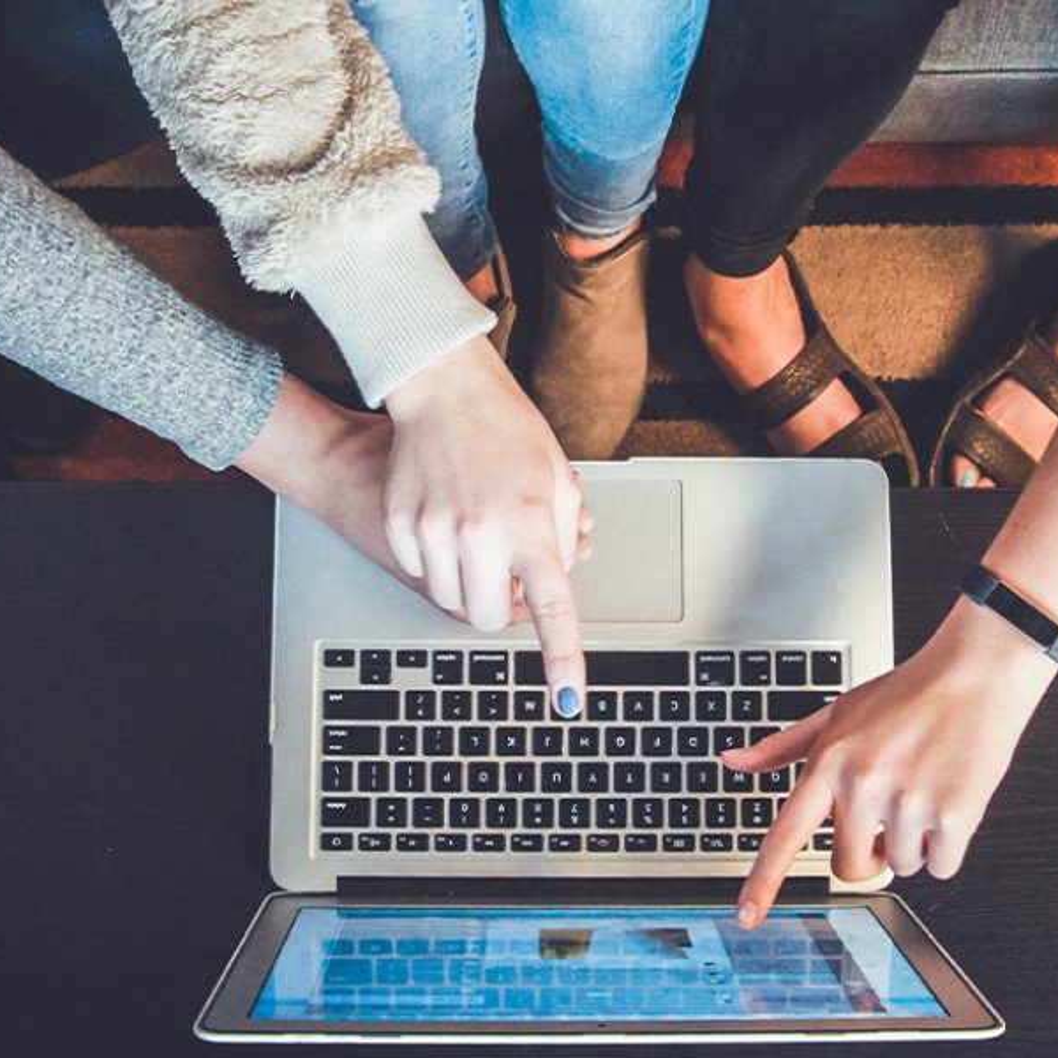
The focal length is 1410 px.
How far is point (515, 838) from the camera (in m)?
0.679
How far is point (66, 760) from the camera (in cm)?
69.4
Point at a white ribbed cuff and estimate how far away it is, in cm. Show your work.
Position in the image: (390, 302)
Endpoints: (334, 244), (441, 355)
Apparent size = √((441 - 334)² + (355 - 244)²) = 154 px
Actual size ≈ 7.1 cm
Distance = focal length · actual size / apparent size = 1410 · 7.1 / 154 = 65.0 cm
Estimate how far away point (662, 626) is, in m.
0.692
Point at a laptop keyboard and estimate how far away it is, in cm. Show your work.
Position in the image: (554, 766)
Endpoints: (323, 757), (843, 686)
Apparent size = √((843 - 323)² + (757 - 686)²) = 525 px
Actual size ≈ 25.7 cm
Distance = focal length · actual size / apparent size = 1410 · 25.7 / 525 = 69.0 cm
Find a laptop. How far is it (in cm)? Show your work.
Position in the image: (596, 801)
Endpoints: (196, 1023), (891, 656)
Apparent size = √((891 - 196)² + (1023 - 656)²) = 786 px
Actual size ≈ 38.3 cm
Distance = focal length · actual size / apparent size = 1410 · 38.3 / 786 = 68.7 cm
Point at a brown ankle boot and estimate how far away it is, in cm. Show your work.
Position in the image: (591, 346)
Endpoints: (586, 457), (598, 256)
Apparent size = √((598 - 586)² + (457 - 256)²) = 201 px
Actual size ≈ 14.8 cm
Distance = focal length · actual size / apparent size = 1410 · 14.8 / 201 = 103.8 cm
